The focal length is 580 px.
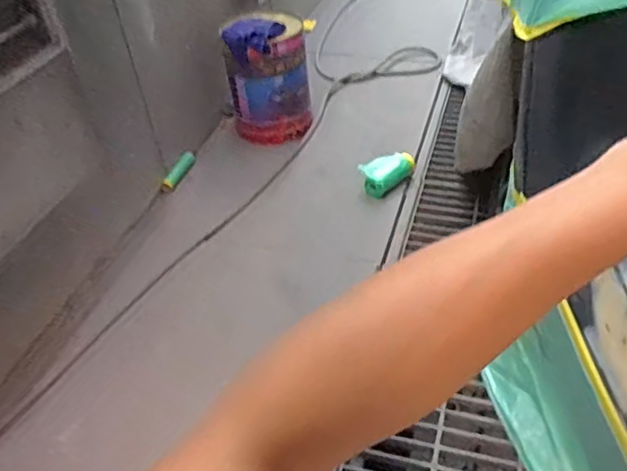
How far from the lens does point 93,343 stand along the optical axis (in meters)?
1.282

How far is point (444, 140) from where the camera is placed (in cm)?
186.1

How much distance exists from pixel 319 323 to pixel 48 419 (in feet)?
3.659

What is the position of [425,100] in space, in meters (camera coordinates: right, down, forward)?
(0.380, -0.457, 1.942)

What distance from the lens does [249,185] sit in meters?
1.740

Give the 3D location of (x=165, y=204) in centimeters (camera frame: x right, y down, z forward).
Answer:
(-40.9, -8.6, 162.6)

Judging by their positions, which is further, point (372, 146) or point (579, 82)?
point (372, 146)

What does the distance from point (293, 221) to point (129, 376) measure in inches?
24.61

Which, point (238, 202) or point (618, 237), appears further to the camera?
point (238, 202)

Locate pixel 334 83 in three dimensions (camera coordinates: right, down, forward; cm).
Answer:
(7.4, -52.8, 200.5)

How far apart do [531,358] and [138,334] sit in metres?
0.902

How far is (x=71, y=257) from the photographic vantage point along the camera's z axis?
132.4 cm

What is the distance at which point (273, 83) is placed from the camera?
173.3 cm

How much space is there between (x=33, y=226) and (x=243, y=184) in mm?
650

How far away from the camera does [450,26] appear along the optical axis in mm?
2657

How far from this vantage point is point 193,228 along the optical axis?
62.97 inches

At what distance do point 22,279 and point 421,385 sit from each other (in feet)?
3.508

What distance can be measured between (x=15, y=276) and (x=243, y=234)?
60.7 cm

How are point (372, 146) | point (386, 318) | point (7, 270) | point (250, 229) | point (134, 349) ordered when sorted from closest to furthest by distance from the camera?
point (386, 318) < point (7, 270) < point (134, 349) < point (250, 229) < point (372, 146)

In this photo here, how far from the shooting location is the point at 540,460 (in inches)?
32.30

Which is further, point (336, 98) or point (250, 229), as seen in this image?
point (336, 98)

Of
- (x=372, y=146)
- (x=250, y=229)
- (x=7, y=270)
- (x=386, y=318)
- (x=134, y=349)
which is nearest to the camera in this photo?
(x=386, y=318)

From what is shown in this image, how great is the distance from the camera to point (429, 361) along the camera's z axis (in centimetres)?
28.0
